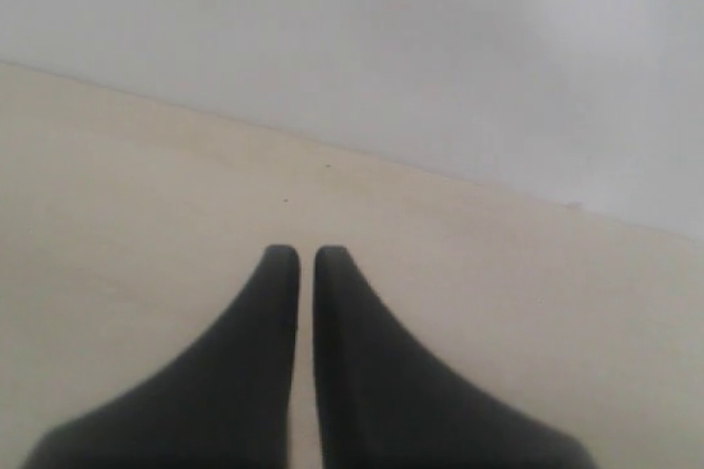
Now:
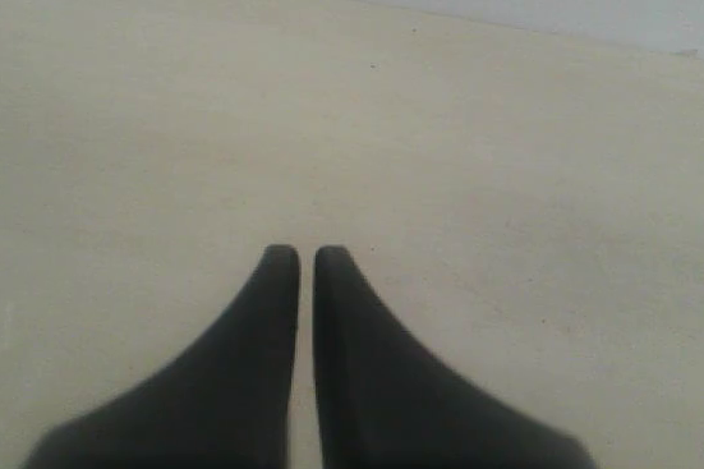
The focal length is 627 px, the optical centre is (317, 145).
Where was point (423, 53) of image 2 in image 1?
[339, 194]
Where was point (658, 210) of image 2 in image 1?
[551, 372]
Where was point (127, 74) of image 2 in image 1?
[37, 200]
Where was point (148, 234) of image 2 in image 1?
[36, 385]
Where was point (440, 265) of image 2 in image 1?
hidden
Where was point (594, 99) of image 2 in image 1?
[495, 252]
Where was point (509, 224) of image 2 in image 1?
hidden
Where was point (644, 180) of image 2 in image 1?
[539, 340]
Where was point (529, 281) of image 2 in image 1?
hidden
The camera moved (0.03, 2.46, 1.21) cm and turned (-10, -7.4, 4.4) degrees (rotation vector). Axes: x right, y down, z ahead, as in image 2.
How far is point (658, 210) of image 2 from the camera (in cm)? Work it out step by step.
Match in image 1: (551, 372)
Lens distortion: small
Without the rotation = (551, 372) rotated by (10, 7.4, -4.4) degrees = (649, 242)
Disparity in y = 242 - 210 = 32 px
Pixels from centre = 242 - 145 = 97 px
Depth = (focal length * move down - pixels from centre * move ahead) / disparity = (627 * 2.46 - 97 * 1.21) / 32 = (1542.42 - 117.37) / 32 = 1425.05 / 32 = 44.5 cm
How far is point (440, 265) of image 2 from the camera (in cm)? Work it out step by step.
Match in image 1: hidden, so can't triangulate
Depth ~ 37.6 cm
